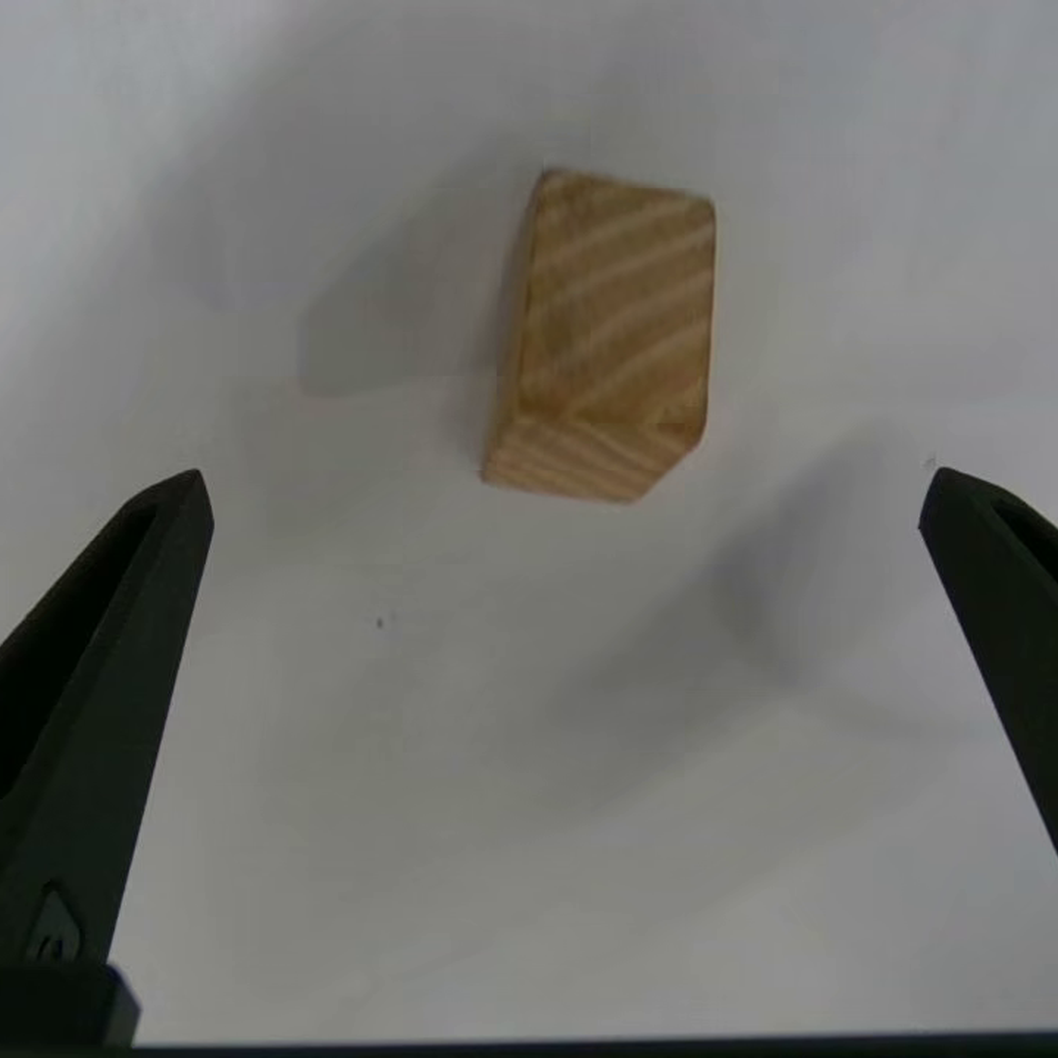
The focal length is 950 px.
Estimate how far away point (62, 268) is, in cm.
13.3
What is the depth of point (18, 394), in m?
0.14
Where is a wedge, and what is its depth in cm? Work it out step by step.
Location: (607, 338)
Endpoints: (507, 325), (712, 354)
Size in pixels = sqrt((712 - 507)^2 + (354 - 325)^2) = 207 px
True size ≈ 2.7 cm
Distance = focal length * true size / size in pixels = 950 * 2.7 / 207 = 12.4 cm
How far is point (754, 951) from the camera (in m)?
0.22
